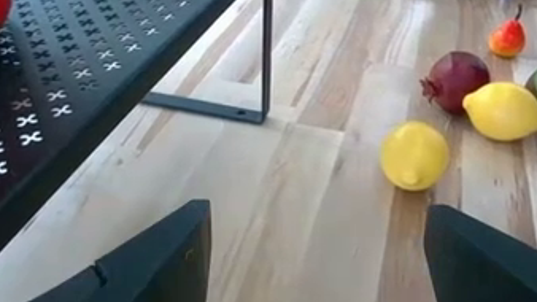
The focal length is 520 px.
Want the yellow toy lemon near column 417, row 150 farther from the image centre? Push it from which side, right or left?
left
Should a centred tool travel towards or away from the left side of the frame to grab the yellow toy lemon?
away from
